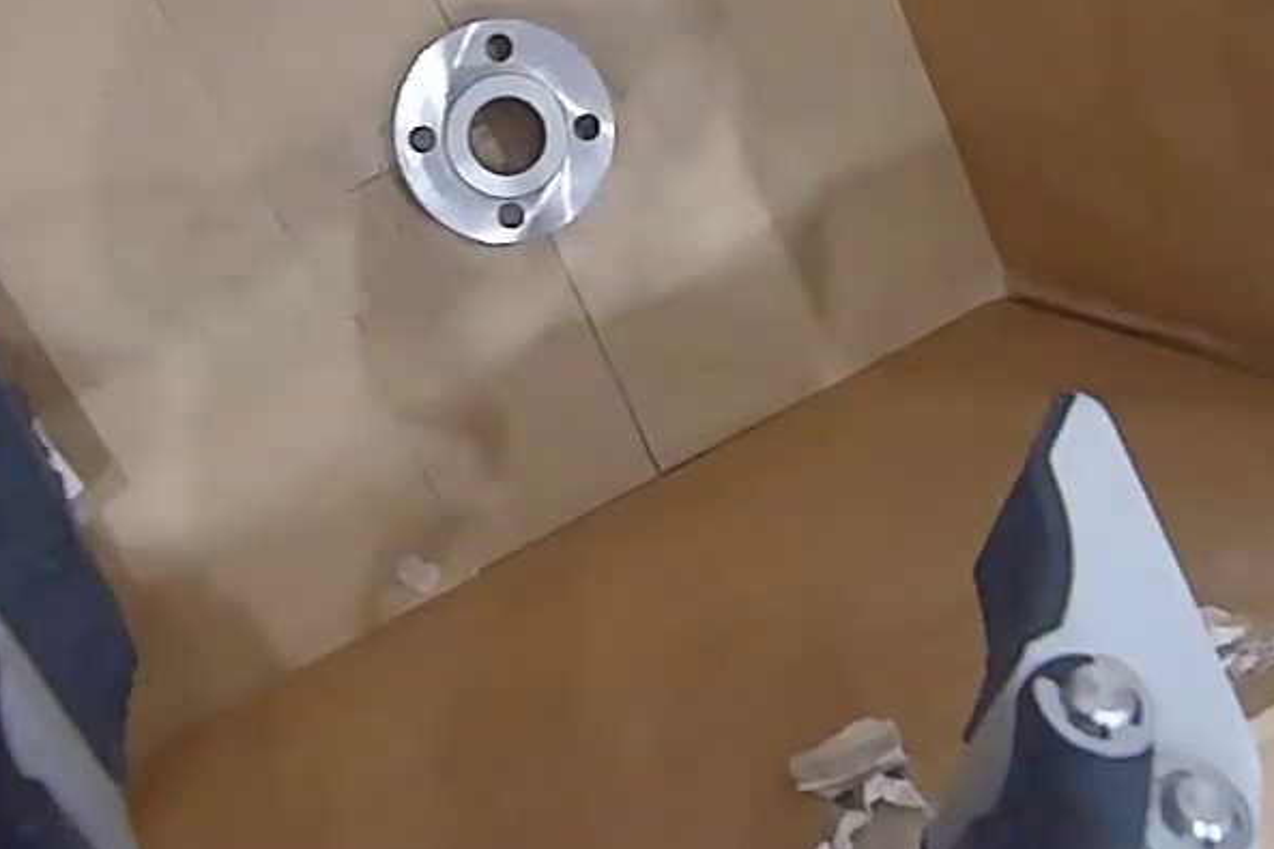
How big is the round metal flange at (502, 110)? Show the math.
Actual size: about 5.6 cm
Edges: (502, 20), (502, 241)
Apparent size = 241 - 20 = 221 px
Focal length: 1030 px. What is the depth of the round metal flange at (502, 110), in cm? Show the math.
Depth = focal length * actual size / apparent size = 1030 * 5.6 / 221 = 26.1 cm
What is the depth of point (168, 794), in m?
0.261
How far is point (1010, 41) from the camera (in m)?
0.236
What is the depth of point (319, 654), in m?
0.291
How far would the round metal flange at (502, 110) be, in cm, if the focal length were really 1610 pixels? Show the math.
Depth = focal length * actual size / apparent size = 1610 * 5.6 / 221 = 40.8 cm
